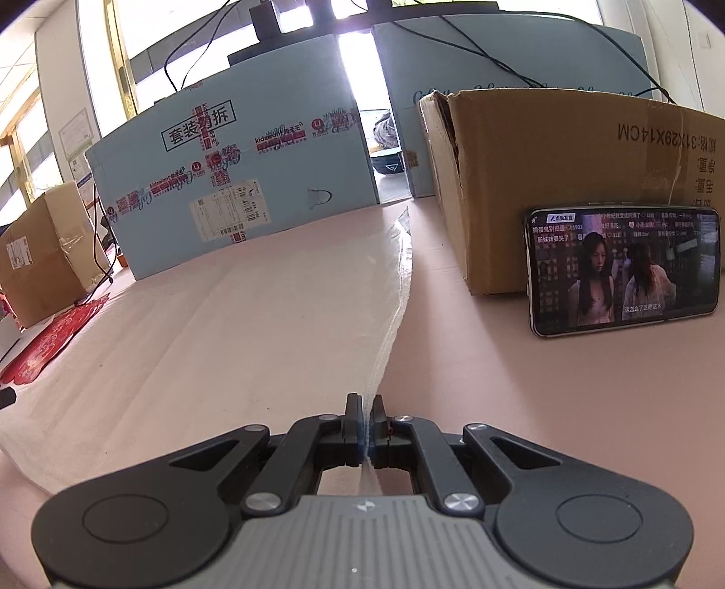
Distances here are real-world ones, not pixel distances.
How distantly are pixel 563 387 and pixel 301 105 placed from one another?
0.459 meters

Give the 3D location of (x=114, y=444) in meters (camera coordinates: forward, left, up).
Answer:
(0.188, 0.183, -0.090)

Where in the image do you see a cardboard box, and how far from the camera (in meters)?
(567, 181), 0.152 meters

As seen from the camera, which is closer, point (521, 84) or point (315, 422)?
point (315, 422)

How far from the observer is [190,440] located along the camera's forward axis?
181 mm

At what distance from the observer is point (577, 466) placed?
0.197 feet

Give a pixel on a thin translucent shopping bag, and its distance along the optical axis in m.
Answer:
[254,317], 0.290 m

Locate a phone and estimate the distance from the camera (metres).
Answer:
(623,270), 0.155 metres

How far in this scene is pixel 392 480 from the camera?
12.4cm

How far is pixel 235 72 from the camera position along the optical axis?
0.361 metres

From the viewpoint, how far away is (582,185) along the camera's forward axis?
15.1 centimetres

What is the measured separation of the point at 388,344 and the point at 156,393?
186mm

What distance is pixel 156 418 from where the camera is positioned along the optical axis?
0.669 ft

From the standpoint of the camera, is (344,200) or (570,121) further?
(344,200)

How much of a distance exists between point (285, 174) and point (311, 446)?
46.1 cm

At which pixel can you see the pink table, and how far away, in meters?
(521, 385), 0.161 meters

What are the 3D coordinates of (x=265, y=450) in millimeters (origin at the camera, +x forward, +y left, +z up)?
(81, 26, -33)

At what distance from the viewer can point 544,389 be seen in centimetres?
15.4

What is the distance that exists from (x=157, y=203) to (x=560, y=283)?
0.565 m

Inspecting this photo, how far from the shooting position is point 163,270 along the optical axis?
1.722 ft

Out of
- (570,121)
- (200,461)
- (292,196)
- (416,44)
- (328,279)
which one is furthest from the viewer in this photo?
(292,196)
